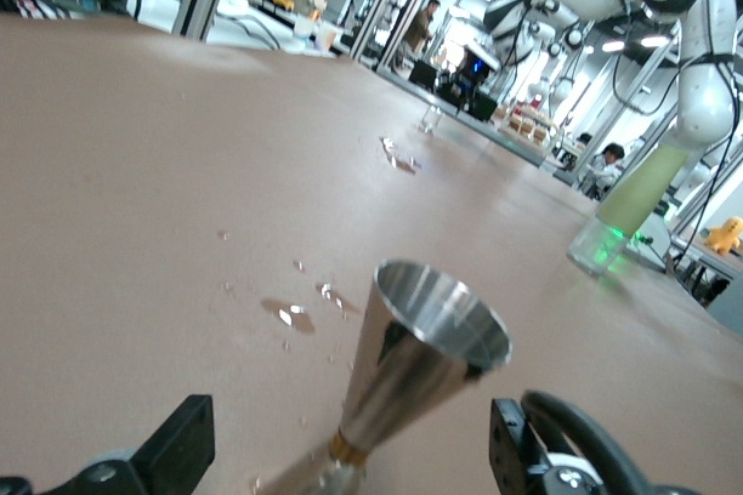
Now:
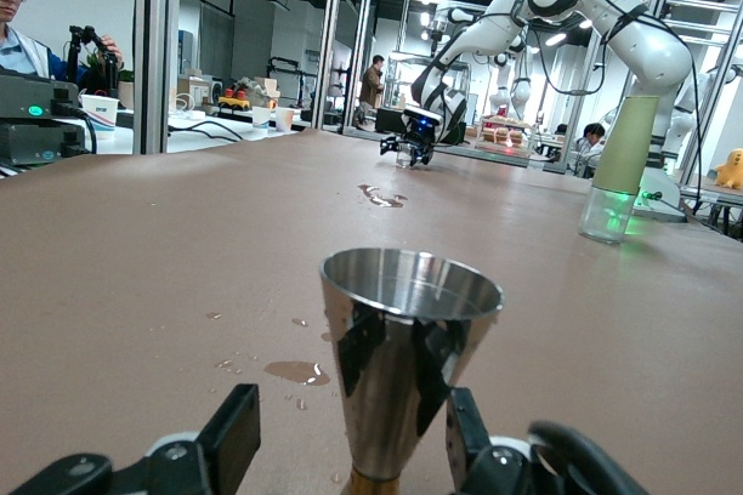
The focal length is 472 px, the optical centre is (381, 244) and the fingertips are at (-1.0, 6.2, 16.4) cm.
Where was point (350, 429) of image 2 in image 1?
[351, 401]
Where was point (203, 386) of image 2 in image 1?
[205, 303]
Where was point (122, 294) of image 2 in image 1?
[143, 186]
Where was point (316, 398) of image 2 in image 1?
[299, 344]
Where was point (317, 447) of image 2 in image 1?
[292, 389]
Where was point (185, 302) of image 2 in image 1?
[200, 213]
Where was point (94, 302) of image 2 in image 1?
[116, 187]
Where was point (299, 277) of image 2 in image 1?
[306, 218]
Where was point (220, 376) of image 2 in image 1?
[220, 297]
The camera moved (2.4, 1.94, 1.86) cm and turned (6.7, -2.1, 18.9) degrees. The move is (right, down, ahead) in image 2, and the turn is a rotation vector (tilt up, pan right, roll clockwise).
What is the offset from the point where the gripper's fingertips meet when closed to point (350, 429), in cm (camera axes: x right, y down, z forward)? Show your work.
Same point in image 1: (351, 401)
Lens distortion: small
Corrected for the turn = (351, 401) rotated by (-6.7, 2.1, -18.9) degrees = (431, 463)
Parallax in x = 431 - 350 = 81 px
Pixels from centre = 431 - 381 = 50 px
Depth = (focal length * move right - pixels from centre * move ahead) / parallax = (472 * 2.4 - 50 * 1.86) / 81 = (1132.8 - 93) / 81 = 1039.8 / 81 = 12.8 cm
Right of the camera = (x - centre x) * depth / focal length = (350 - 381) * 12.8 / 472 = -0.8 cm
Down from the camera = (y - centre y) * depth / focal length = (429 - 244) * 12.8 / 472 = 5.0 cm
Offset = (right, down, depth) - fingertips = (-0.8, 5.0, 12.8) - (-1.0, 6.2, 16.4) = (0.2, -1.2, -3.6) cm
Between the fingers? maybe
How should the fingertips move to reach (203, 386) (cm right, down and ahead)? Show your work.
Same point in image 1: (205, 303)
Lens distortion: small
Corrected for the turn = (205, 303) rotated by (-6.7, 2.1, -18.9) degrees = (257, 411)
Parallax in x = 257 - 203 = 54 px
Pixels from centre = 257 - 381 = -124 px
Depth = (focal length * move right - pixels from centre * move ahead) / parallax = (472 * 2.4 - (-124) * 1.86) / 54 = (1132.8 - (-230.64)) / 54 = 1363.44 / 54 = 25.2 cm
Right of the camera: about -9.6 cm
Down from the camera: about 7.7 cm
Offset = (right, down, depth) - fingertips = (-9.6, 7.7, 25.2) - (-1.0, 6.2, 16.4) = (-8.6, 1.5, 8.8) cm
Between the fingers? no
